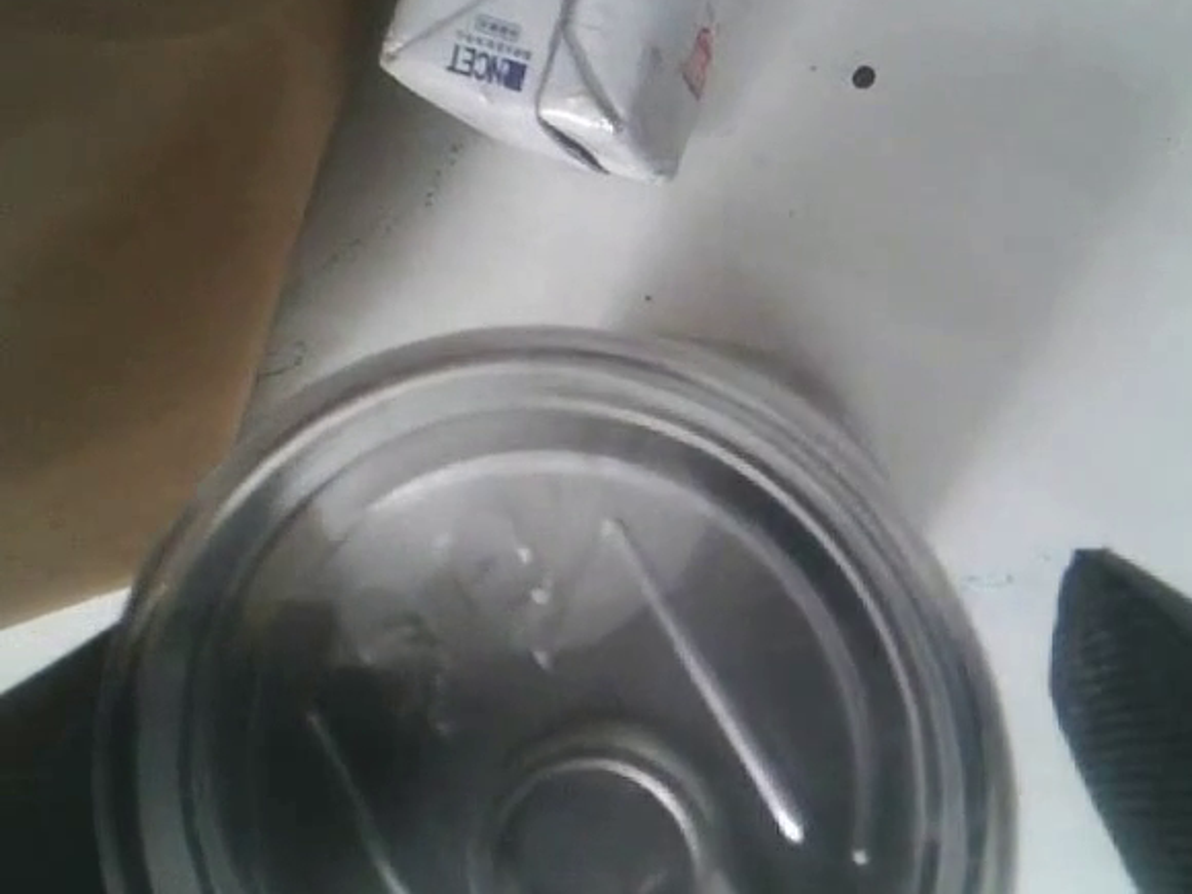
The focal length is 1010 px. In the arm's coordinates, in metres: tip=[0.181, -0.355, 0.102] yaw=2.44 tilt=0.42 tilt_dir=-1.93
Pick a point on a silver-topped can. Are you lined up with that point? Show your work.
Silver-topped can: at (553, 607)
Where the gripper would land: (669, 624)
Error right in the image ≈ -0.005 m
Error up in the image ≈ 0.009 m
Image right, in the arm's axes = (cos(yaw), sin(yaw)) = (cos(2.44), sin(2.44)) = (-0.764, 0.645)
Image up, in the arm's axes = (-sin(yaw), cos(yaw)) = (-0.645, -0.764)
Move = error right × image right + error up × image up = -0.005 × (-0.764, 0.645) + 0.009 × (-0.645, -0.764) = (-0.002, -0.010) m
Target = tip + move = (0.181, -0.355) + (-0.002, -0.010) = (0.179, -0.365) m
Distance to move = √((-0.002)² + (-0.010)²) = 0.010 m
Lined up (within 0.02 m)? 0.010 < 0.02, so yes
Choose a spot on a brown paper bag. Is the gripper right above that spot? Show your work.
Brown paper bag: at (146, 214)
Where the gripper would land: (669, 624)
Error right in the image ≈ -0.074 m
Error up in the image ≈ 0.052 m
Image right, in the arm's axes = (cos(yaw), sin(yaw)) = (cos(2.44), sin(2.44)) = (-0.764, 0.645)
Image up, in the arm's axes = (-sin(yaw), cos(yaw)) = (-0.645, -0.764)
Move = error right × image right + error up × image up = -0.074 × (-0.764, 0.645) + 0.052 × (-0.645, -0.764) = (0.023, -0.087) m
Target = tip + move = (0.181, -0.355) + (0.023, -0.087) = (0.204, -0.442) m
Distance to move = √(0.023² + (-0.087)²) = 0.090 m
Lined up (within 0.02 m)? 0.090 ≥ 0.02, so no
